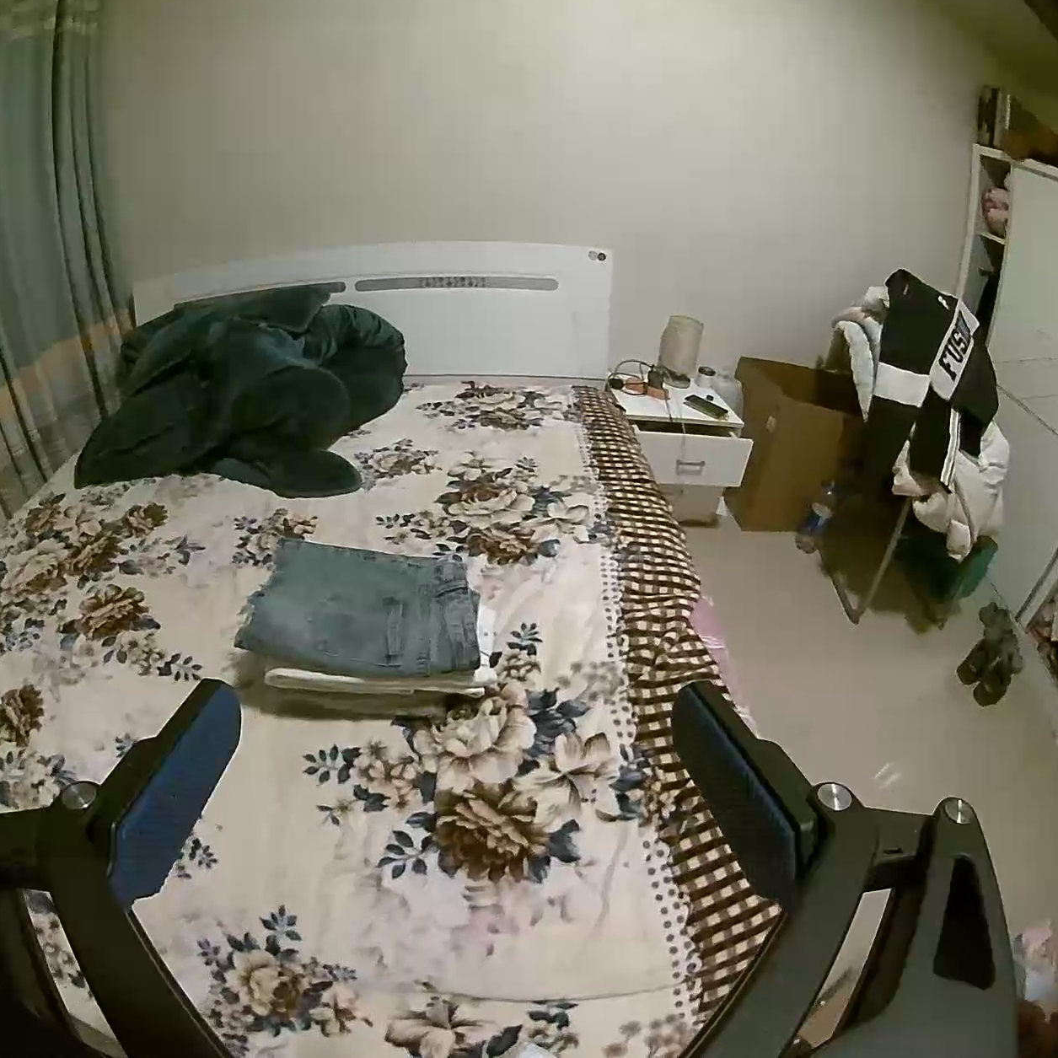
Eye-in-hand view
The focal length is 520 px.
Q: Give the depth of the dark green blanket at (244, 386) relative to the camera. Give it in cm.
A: Somewhere near 112.4 cm.
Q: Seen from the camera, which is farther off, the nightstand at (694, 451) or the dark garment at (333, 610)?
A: Farther: the nightstand
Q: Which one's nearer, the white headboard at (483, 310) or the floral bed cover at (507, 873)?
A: The floral bed cover, by the look of it.
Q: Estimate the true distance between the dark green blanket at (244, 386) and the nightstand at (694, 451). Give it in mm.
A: Somewhere around 1357 mm.
